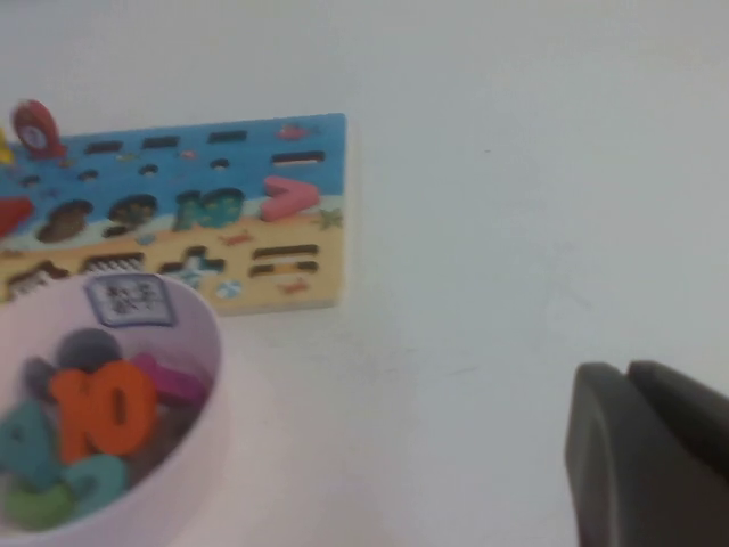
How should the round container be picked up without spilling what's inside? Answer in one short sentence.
Grip it by its rim or sides and keep it level, since it is open and full of loose pieces.
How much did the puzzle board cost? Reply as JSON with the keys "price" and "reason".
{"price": null, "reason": "The photo doesn't show what the puzzle board cost."}
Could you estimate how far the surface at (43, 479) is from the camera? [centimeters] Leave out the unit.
26.3
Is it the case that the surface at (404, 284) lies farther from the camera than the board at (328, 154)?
No.
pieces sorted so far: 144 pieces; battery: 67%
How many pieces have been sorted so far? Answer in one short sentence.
So far, 144 pieces have been sorted.
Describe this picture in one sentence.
A colourful sea-themed puzzle board and a pale round container of colourful pieces sit on a white surface, with a dark gripper part at the lower right.
